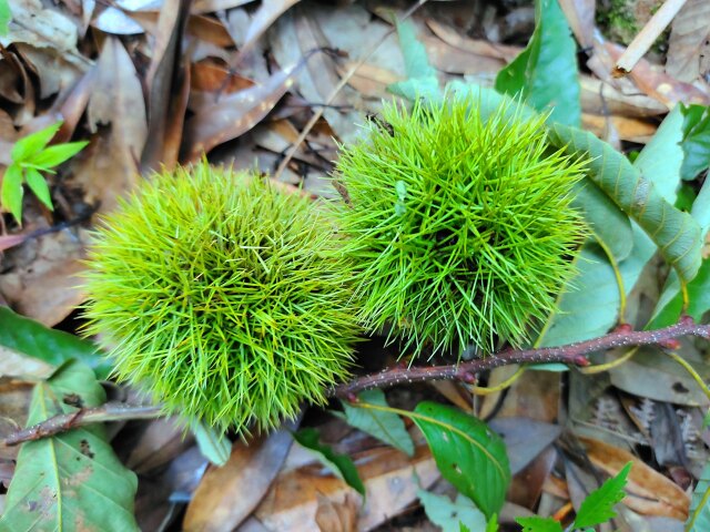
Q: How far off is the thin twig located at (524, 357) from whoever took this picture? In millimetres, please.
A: 228 millimetres
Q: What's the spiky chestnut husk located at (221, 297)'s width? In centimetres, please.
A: 6.9 centimetres
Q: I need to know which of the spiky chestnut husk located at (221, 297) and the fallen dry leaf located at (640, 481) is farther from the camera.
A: the fallen dry leaf
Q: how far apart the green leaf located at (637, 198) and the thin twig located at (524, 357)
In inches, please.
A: 2.0 inches
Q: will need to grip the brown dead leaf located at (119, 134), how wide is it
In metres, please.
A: 0.017 metres
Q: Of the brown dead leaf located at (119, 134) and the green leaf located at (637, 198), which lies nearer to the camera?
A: the green leaf
